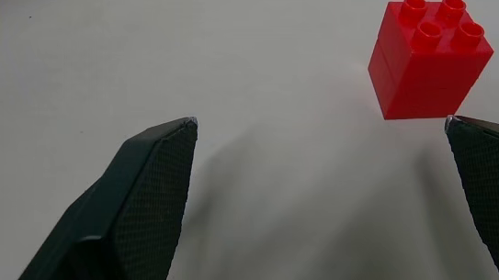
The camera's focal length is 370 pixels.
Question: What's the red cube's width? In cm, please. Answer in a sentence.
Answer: The red cube is approximately 4.5 centimetres in width.

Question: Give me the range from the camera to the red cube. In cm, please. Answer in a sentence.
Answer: The camera is separated from the red cube by 11.3 centimetres.

